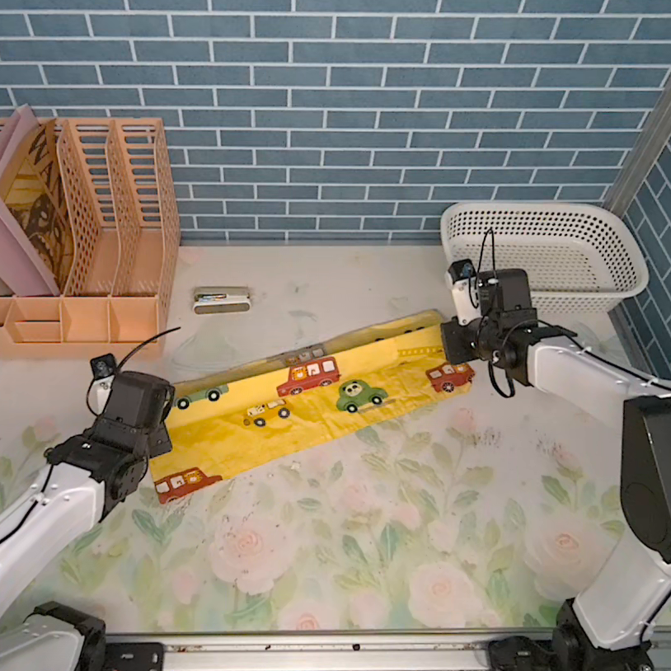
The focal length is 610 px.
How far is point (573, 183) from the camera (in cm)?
115.7
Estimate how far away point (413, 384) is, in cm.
102.6
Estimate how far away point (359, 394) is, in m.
1.01
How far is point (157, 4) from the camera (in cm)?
90.3
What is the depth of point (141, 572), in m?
0.83
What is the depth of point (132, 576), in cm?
82.7
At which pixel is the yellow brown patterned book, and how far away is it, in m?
(38, 189), 1.023 m
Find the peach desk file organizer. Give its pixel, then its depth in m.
(109, 298), 1.023 m
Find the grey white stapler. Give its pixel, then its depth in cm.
(204, 300), 111.2 cm
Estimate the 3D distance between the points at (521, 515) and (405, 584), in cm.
20.6
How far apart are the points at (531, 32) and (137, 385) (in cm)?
78.7
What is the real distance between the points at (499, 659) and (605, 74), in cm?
88.6
